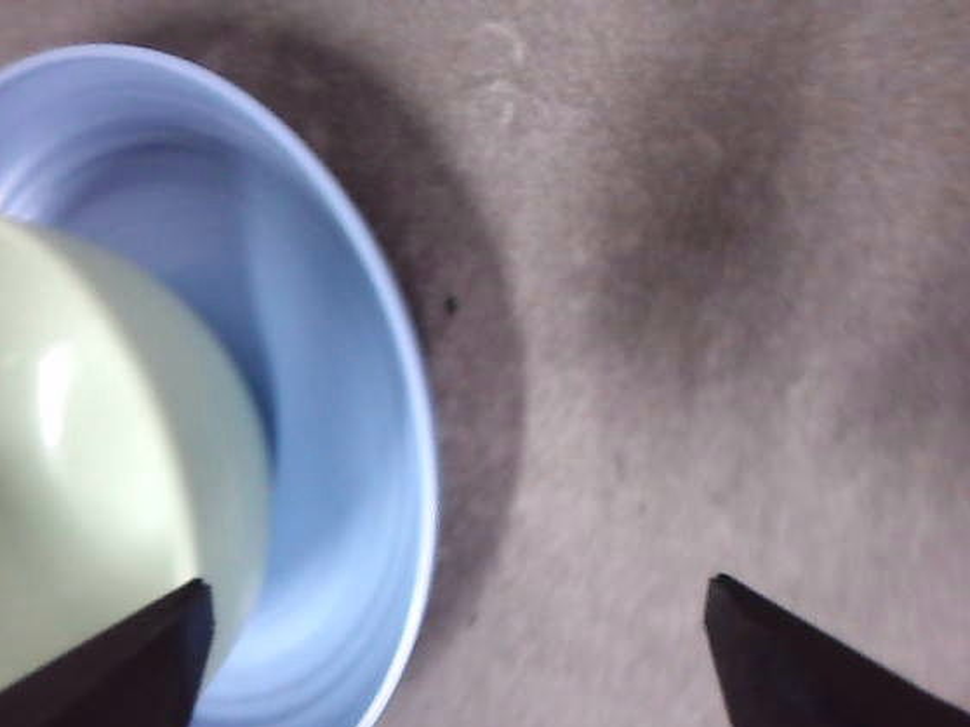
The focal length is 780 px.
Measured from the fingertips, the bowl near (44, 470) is 0.171 meters away.
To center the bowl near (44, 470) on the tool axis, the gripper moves 0.125 meters to the left and 0.030 meters down.
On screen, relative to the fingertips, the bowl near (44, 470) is higher.
